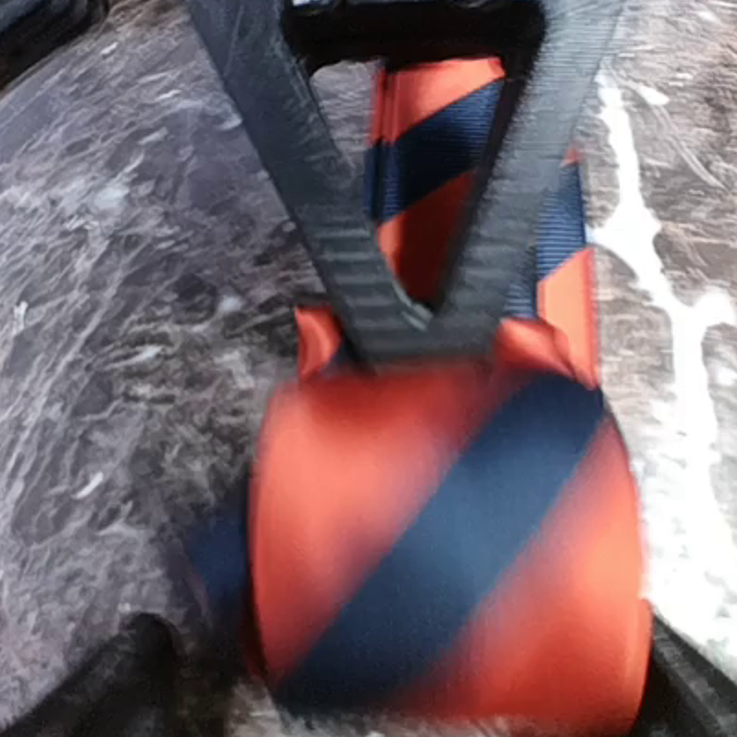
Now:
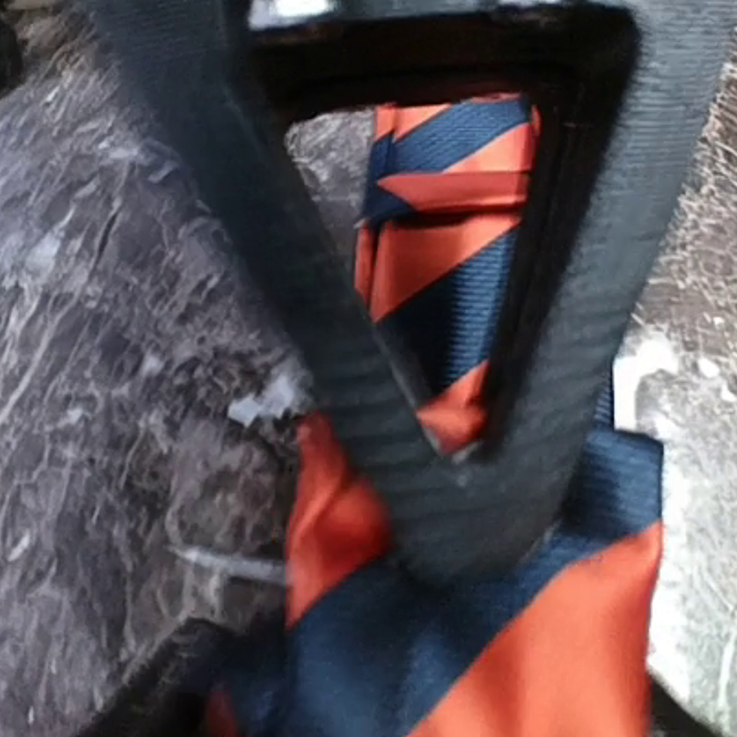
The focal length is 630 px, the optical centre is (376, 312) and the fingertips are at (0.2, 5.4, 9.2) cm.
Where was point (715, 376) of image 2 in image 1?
out of view
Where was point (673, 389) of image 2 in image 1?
[735, 340]
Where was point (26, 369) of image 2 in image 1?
[96, 308]
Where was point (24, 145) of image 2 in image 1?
[83, 95]
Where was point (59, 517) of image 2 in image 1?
[133, 454]
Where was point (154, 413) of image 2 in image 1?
[235, 350]
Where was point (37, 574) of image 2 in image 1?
[110, 512]
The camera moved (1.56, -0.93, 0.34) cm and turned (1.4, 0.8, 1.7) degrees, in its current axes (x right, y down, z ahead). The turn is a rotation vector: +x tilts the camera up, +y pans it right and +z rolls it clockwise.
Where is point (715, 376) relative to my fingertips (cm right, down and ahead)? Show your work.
In image 1: out of view, so can't triangulate
Depth ~ 12.3 cm
Right of the camera ~ 7.4 cm
Down from the camera ~ 1.4 cm
From the fingertips = (right, down, depth) - fingertips = (7.4, 1.4, 12.3) - (0.2, 5.4, 9.2) = (7.2, -4.0, 3.1) cm
Between the fingers? no
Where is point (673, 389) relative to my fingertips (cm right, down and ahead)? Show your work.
In image 1: (735, 340)
Lens distortion: too large to triangulate
Depth ~ 12.2 cm
Right of the camera ~ 6.3 cm
Down from the camera ~ 1.6 cm
From the fingertips = (right, down, depth) - fingertips = (6.3, 1.6, 12.2) - (0.2, 5.4, 9.2) = (6.1, -3.8, 3.0) cm
Between the fingers? no
